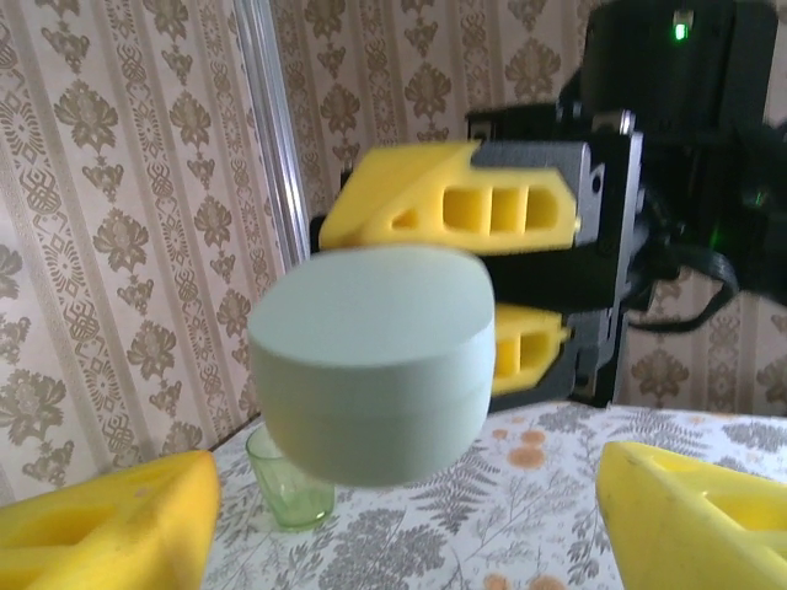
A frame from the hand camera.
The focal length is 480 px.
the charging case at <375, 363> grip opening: 4 centimeters.
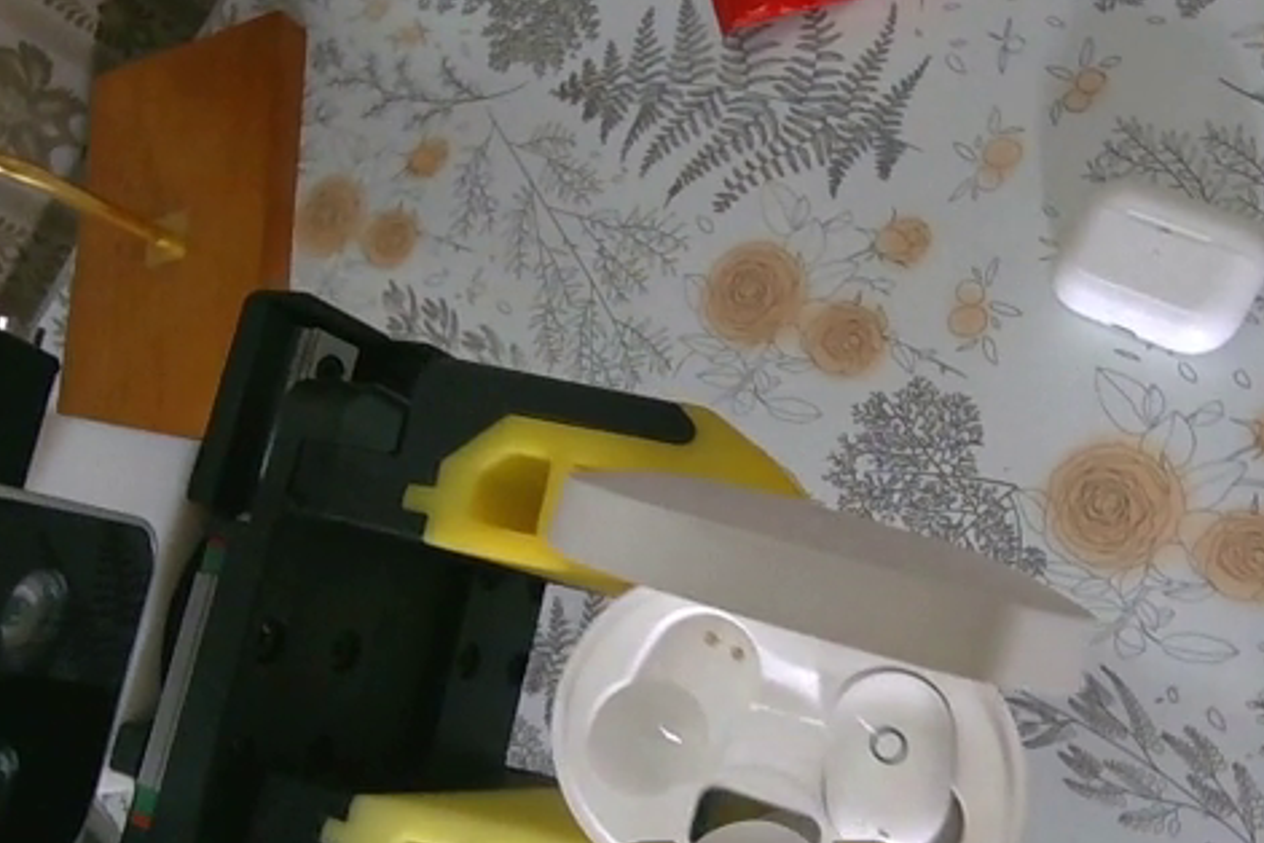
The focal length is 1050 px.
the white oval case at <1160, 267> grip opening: 6 centimeters.
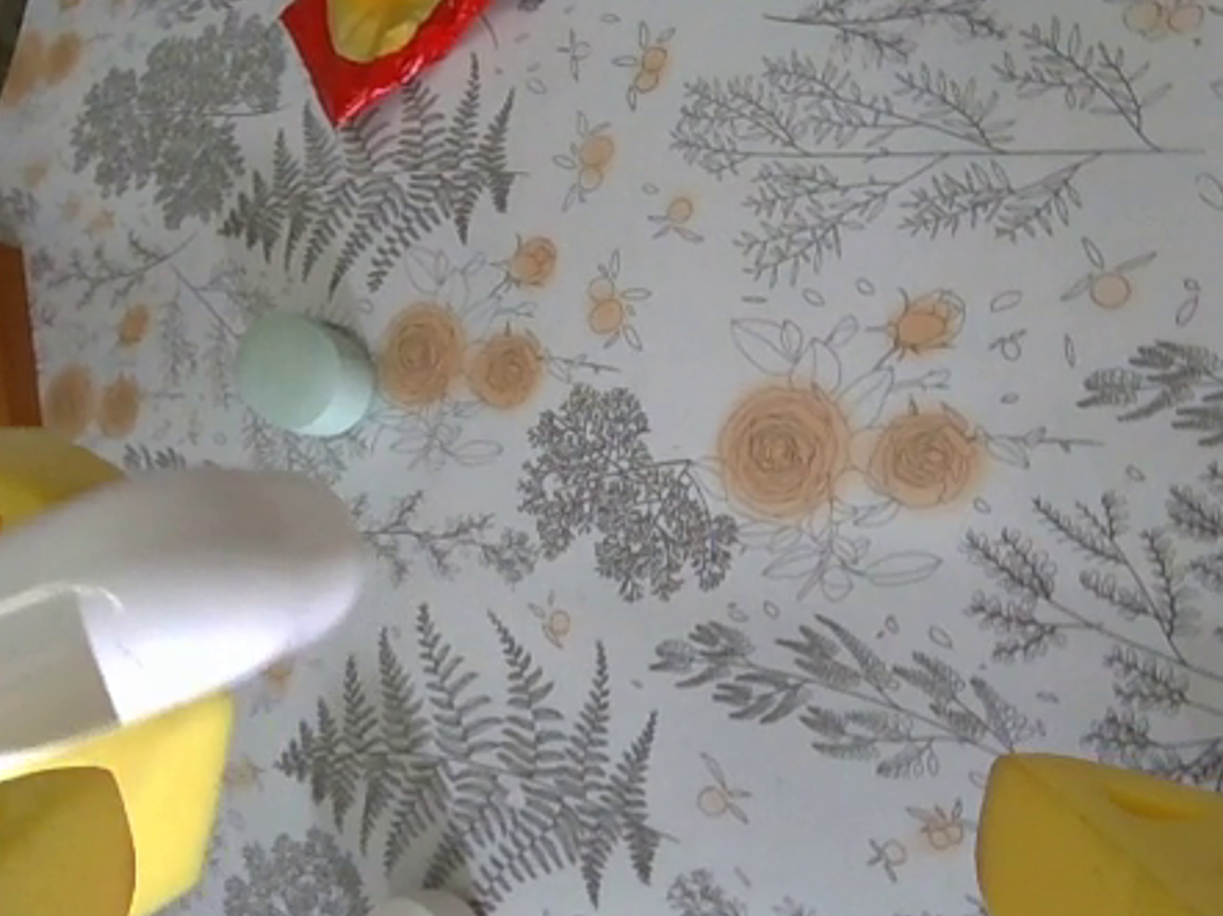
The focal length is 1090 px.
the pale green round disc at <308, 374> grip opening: 5 centimeters.
